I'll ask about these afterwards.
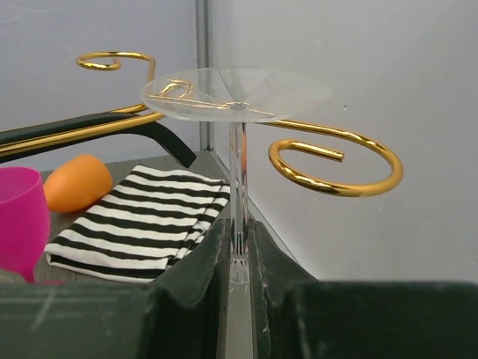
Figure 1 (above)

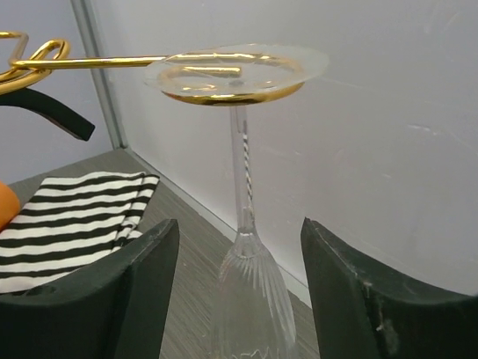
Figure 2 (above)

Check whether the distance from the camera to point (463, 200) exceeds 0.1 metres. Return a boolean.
True
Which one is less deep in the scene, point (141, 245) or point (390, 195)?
Point (141, 245)
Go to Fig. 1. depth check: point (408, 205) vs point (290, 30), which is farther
Point (290, 30)
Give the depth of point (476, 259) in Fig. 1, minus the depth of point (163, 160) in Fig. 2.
-0.408 metres
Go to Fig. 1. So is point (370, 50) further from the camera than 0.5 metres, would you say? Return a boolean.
False
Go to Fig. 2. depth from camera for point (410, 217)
0.259 metres
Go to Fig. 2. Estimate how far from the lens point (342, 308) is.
0.087 metres
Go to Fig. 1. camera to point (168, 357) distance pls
0.044 metres
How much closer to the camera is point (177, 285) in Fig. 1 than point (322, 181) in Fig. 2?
0.248 metres
